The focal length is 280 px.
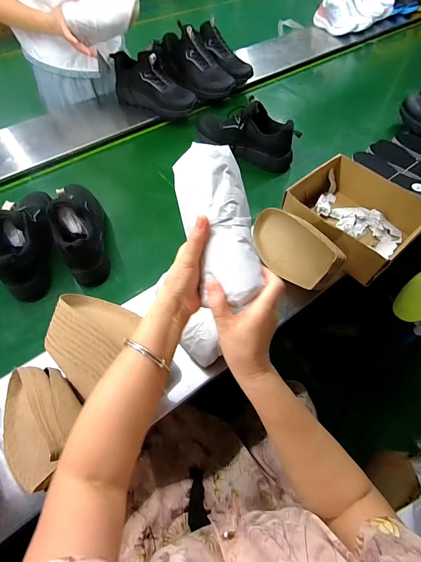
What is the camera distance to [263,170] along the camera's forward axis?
2.786ft

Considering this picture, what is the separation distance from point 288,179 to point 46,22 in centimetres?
80.0

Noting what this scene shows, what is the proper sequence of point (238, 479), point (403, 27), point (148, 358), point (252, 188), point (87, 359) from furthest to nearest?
1. point (403, 27)
2. point (252, 188)
3. point (238, 479)
4. point (87, 359)
5. point (148, 358)

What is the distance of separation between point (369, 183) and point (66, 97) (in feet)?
3.229

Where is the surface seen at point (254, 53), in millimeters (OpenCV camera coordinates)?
(198, -1015, 1249)

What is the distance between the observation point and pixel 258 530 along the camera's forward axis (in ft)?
0.996

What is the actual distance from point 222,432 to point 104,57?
1.199 m

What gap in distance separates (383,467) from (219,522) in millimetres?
872

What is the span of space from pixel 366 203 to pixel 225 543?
75.2cm

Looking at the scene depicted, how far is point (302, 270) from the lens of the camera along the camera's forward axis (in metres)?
0.593

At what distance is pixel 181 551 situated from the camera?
0.283 m

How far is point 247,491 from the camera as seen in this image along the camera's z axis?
1.948 ft

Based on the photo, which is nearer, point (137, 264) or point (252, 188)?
point (137, 264)

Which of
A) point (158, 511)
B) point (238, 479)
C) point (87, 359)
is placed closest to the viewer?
point (87, 359)

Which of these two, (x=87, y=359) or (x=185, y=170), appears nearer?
(x=185, y=170)

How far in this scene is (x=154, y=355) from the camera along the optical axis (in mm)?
331

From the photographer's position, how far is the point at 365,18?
1.233 m

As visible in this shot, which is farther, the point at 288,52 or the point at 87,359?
the point at 288,52

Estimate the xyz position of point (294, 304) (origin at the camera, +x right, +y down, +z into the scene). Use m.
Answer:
(0.179, 0.051, 0.597)

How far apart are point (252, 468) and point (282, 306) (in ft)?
1.180

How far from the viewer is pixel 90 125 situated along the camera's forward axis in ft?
3.397

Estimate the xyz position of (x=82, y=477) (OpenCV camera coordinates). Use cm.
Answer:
(-12.4, 18.9, 27.0)

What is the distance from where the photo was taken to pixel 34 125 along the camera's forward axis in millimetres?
1007
